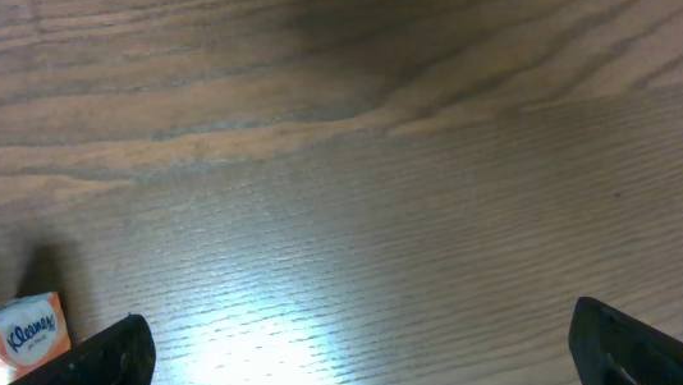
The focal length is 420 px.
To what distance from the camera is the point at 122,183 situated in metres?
0.222

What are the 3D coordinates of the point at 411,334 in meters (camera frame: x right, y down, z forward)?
(0.040, 0.082, 0.239)

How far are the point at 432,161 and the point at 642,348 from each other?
0.167 m

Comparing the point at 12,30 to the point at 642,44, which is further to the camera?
the point at 642,44

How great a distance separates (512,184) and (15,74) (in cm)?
27.2

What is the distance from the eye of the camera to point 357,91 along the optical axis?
226 mm

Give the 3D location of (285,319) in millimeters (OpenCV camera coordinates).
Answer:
(-31, 71, 234)

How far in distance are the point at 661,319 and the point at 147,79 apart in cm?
33.0

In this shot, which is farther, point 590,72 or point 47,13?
point 590,72

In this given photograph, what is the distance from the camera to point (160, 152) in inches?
8.75

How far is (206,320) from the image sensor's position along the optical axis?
0.231 m

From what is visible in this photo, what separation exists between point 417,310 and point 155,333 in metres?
0.147

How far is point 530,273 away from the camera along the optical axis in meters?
0.241

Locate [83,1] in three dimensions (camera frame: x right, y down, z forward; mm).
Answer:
(-132, -98, 214)

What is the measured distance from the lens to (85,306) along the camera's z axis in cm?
22.6

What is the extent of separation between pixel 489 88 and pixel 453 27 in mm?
39

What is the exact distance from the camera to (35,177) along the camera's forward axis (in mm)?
219

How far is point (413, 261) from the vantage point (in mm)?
236

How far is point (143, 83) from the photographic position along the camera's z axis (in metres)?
0.219

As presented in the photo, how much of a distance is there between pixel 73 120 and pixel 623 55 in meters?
0.306
